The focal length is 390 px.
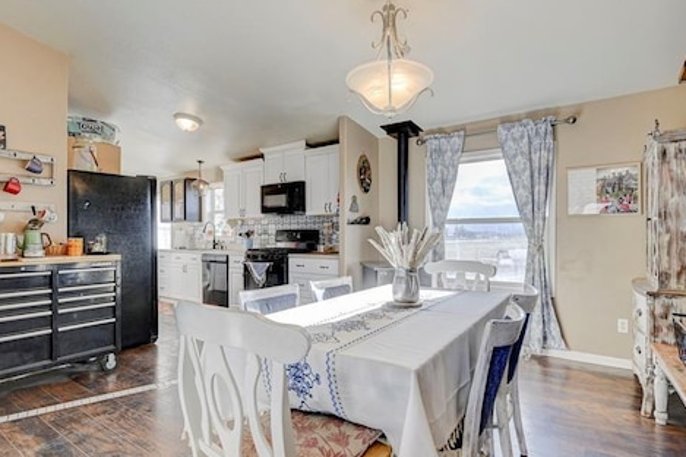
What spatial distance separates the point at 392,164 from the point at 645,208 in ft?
8.11

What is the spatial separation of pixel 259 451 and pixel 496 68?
323 cm

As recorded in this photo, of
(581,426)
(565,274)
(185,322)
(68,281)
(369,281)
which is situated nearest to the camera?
(185,322)

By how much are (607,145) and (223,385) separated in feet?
12.2

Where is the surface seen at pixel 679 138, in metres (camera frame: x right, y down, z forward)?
(2.02, -0.53, 2.51)

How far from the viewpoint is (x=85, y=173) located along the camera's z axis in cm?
356

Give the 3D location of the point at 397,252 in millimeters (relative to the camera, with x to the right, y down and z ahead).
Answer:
(284, 135, 2125)

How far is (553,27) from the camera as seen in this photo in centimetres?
273

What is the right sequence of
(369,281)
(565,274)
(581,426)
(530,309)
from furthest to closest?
(369,281), (565,274), (581,426), (530,309)

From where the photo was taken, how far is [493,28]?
277 cm

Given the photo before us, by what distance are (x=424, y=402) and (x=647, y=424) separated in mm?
2096

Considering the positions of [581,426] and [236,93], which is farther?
[236,93]

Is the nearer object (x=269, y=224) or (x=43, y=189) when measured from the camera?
(x=43, y=189)

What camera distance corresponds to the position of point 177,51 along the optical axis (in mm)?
3364

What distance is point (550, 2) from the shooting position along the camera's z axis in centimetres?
249

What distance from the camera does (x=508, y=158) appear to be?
3960 millimetres

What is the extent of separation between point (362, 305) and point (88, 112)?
4476mm

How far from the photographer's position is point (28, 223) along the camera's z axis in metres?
3.05

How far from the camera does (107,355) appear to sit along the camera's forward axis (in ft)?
10.4

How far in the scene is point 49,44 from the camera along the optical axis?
3290 mm

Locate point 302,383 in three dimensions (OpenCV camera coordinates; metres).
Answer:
(-0.15, 0.54, 1.34)

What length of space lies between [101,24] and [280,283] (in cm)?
311

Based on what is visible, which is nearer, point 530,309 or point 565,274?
point 530,309
